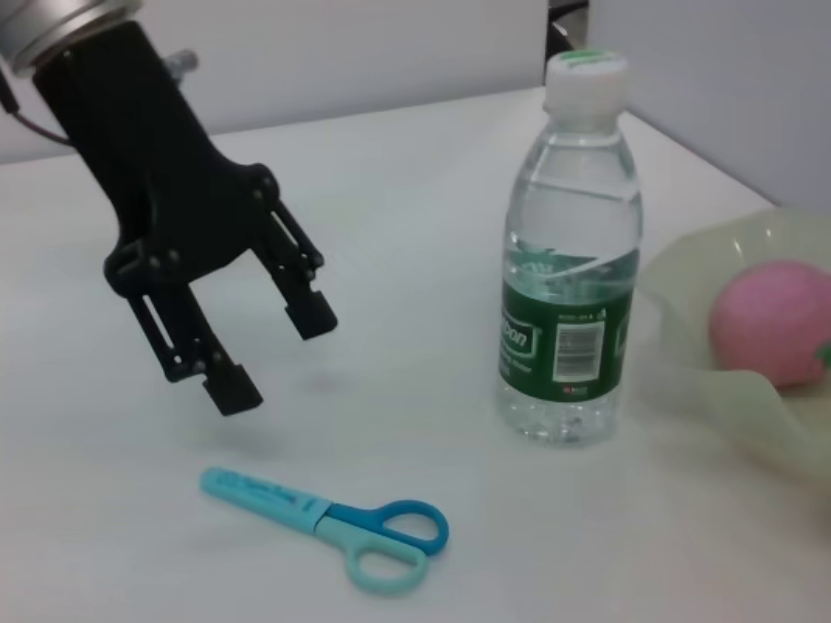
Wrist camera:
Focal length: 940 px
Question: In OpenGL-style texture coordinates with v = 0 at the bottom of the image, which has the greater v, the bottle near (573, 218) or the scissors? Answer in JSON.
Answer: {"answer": "the bottle"}

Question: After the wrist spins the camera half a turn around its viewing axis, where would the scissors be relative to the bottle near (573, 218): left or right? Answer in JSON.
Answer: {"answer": "right"}

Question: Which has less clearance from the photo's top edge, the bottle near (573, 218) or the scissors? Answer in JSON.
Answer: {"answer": "the bottle"}

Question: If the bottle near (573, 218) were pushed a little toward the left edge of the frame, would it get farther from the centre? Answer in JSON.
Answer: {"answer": "no"}

